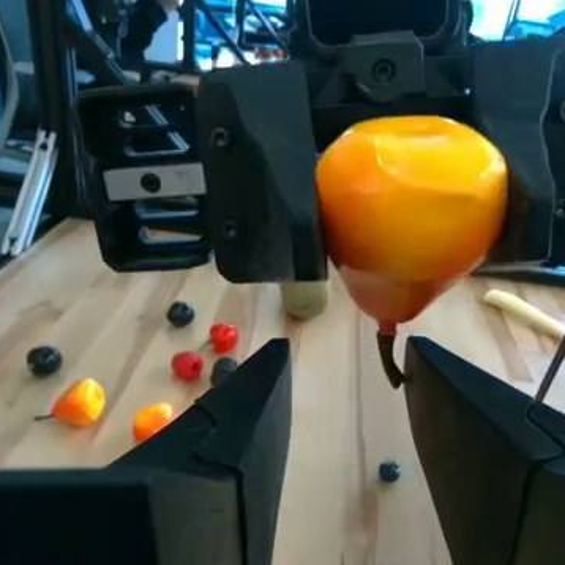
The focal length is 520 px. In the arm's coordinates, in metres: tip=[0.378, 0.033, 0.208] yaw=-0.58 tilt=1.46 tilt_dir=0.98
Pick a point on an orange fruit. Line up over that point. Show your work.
Orange fruit: pixel (412, 172)
Spot straight below the gripper: (358, 365)
Offset right in the image ≈ 0.000 m
Offset up in the image ≈ -0.019 m, ignoring height (the point only appears above the landing spot because of the viewpoint)
Image right, in the arm's axes = (cos(yaw), sin(yaw)) = (cos(-0.58), sin(-0.58)) = (0.836, -0.548)
Image up, in the arm's axes = (-sin(yaw), cos(yaw)) = (0.548, 0.836)
Move = offset right · image right + offset up · image up = 0.000 · (0.836, -0.548) + (-0.019) · (0.548, 0.836) = (-0.010, -0.016) m
New position = tip + move = (0.378, 0.033) + (-0.010, -0.016) = (0.368, 0.017) m
Length of the move = √((-0.010)² + (-0.016)²) = 0.019 m
Lined up already (within 0.02 m)? 0.019 < 0.02, so yes
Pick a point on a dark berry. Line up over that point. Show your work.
Dark berry: pixel (44, 359)
Spot straight below the gripper: (358, 365)
Offset right in the image ≈ -0.199 m
Offset up in the image ≈ 0.236 m
Image right, in the arm's axes = (cos(yaw), sin(yaw)) = (cos(-0.58), sin(-0.58)) = (0.836, -0.548)
Image up, in the arm's axes = (-sin(yaw), cos(yaw)) = (0.548, 0.836)
Move = offset right · image right + offset up · image up = -0.199 · (0.836, -0.548) + 0.236 · (0.548, 0.836) = (-0.037, 0.306) m
New position = tip + move = (0.378, 0.033) + (-0.037, 0.306) = (0.341, 0.339) m
Length of the move = √((-0.037)² + 0.306²) = 0.308 m
Lined up already (within 0.02 m)? 0.308 ≥ 0.02, so no
